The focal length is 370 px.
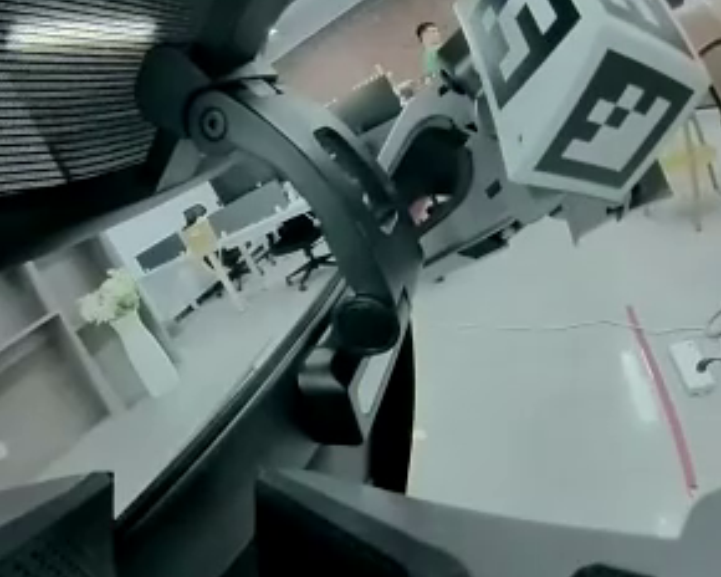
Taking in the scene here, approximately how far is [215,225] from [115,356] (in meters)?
2.64

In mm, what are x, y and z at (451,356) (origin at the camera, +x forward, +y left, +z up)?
(1873, -432, -314)

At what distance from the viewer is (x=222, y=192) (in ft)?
10.53

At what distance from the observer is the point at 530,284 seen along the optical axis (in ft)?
7.18

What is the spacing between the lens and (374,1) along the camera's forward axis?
4.60 metres

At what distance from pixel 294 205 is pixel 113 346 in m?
2.31

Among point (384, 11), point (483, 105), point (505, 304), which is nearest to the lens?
point (483, 105)

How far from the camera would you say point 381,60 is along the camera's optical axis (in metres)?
4.97

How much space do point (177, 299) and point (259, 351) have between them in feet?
12.73

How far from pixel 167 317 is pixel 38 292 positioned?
3801mm

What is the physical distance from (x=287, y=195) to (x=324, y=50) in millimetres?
3323

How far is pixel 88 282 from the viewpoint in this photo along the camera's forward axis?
0.87 meters

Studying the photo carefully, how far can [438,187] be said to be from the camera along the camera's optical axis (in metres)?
0.27

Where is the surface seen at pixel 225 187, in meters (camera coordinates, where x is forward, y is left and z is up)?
(3.175, 1.159, 0.930)

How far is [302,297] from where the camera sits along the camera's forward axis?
335.0 centimetres

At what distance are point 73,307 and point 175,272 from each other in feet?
12.52

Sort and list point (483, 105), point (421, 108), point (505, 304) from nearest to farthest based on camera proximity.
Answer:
1. point (483, 105)
2. point (421, 108)
3. point (505, 304)

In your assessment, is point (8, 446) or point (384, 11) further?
point (384, 11)

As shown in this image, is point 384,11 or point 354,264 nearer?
point 354,264

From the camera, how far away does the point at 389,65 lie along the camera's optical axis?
4.98 m

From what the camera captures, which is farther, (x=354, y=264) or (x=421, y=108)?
(x=421, y=108)

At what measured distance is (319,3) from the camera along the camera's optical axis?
14.583ft

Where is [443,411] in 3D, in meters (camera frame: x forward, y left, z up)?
(1.574, -0.351, -0.484)
